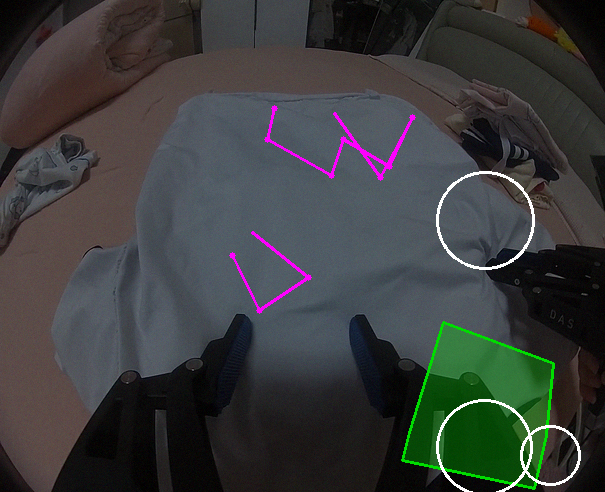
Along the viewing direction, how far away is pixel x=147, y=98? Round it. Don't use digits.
thirteen inches

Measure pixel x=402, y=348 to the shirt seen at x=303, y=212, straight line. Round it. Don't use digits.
four inches

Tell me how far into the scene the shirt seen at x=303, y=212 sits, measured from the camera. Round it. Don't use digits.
six inches

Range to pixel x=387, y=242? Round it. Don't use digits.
five inches

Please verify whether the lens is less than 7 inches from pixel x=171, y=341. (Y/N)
Y

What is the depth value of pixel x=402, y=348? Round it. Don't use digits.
four inches

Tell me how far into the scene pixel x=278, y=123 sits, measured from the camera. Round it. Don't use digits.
eight inches

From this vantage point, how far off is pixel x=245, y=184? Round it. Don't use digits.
six inches

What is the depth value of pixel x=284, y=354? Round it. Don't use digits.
four inches

